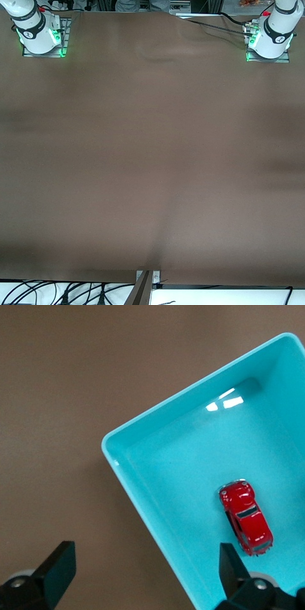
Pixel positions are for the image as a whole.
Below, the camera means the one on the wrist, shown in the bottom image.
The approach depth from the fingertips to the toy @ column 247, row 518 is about 15 centimetres.
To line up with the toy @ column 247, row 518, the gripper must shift right.
